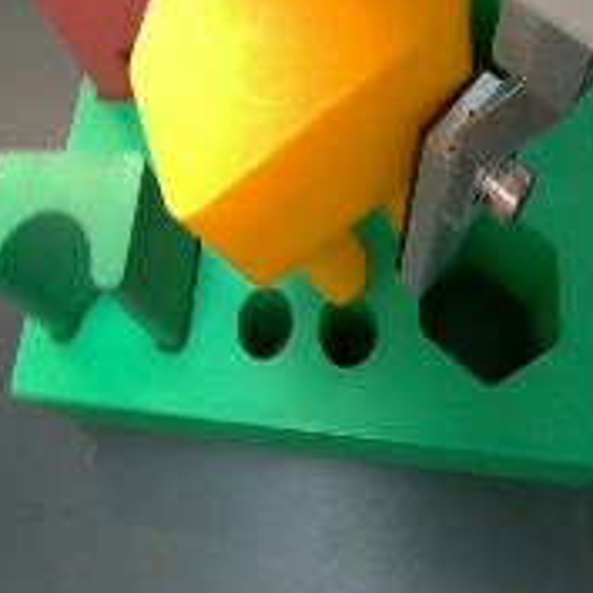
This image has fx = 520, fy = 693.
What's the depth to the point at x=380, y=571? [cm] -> ~22 centimeters
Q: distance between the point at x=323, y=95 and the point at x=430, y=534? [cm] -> ~17 centimeters
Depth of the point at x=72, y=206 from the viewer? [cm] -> ~17 centimeters
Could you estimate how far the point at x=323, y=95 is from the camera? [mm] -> ~97 millimeters
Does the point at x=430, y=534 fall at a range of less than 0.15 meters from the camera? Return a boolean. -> False
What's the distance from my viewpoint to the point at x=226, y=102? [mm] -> ~103 millimeters
